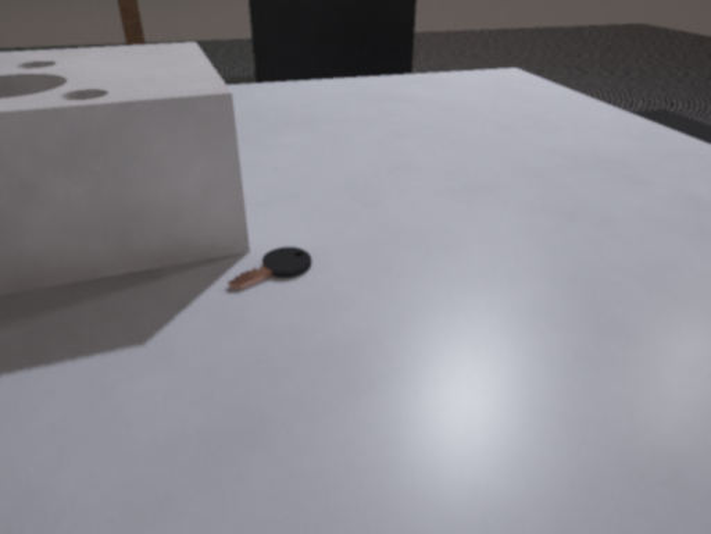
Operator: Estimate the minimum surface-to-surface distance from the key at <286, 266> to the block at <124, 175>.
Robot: 0.012 m
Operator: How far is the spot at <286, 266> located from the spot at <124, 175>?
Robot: 0.078 m
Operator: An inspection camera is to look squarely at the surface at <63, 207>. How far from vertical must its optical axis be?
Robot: 90 deg
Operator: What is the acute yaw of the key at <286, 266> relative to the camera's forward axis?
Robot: 29 deg
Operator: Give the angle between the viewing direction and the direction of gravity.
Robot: 58 deg
